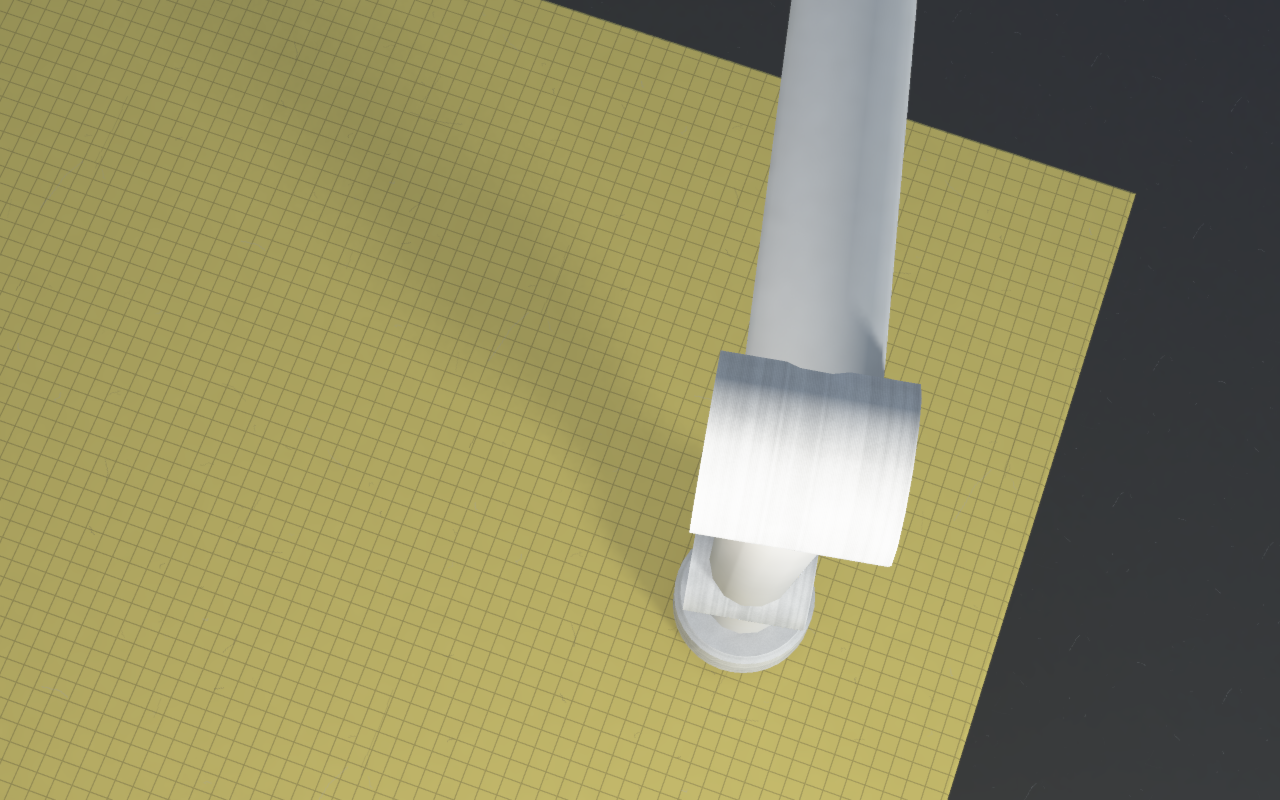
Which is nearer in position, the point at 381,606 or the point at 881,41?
the point at 881,41

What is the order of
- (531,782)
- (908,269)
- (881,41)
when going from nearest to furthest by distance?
(881,41), (531,782), (908,269)

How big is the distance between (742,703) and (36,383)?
1.716 feet

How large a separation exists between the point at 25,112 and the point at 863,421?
3.195ft

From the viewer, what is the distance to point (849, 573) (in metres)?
1.536

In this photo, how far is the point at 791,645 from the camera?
4.878 ft

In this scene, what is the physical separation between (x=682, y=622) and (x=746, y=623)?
0.164 feet

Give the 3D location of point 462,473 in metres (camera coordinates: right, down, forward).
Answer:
(-0.119, 0.049, 1.553)

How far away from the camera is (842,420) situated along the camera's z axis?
2.733ft

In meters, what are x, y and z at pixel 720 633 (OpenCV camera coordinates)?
(0.052, 0.150, 1.485)

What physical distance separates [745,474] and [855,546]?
0.050 meters

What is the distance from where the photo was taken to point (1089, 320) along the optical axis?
5.241ft

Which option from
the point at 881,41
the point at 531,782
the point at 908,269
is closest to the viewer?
the point at 881,41

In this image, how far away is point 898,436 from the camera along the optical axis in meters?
0.831

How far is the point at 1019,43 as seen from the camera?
95.46 inches

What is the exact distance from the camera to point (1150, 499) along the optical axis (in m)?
2.266

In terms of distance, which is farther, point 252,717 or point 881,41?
point 252,717

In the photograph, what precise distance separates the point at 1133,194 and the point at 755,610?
450 mm

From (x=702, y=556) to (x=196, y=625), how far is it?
0.354 metres

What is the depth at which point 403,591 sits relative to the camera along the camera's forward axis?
1526mm

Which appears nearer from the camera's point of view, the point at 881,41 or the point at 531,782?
the point at 881,41

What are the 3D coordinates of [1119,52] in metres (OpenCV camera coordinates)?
(0.502, -0.364, 2.423)

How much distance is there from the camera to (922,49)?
7.940 ft
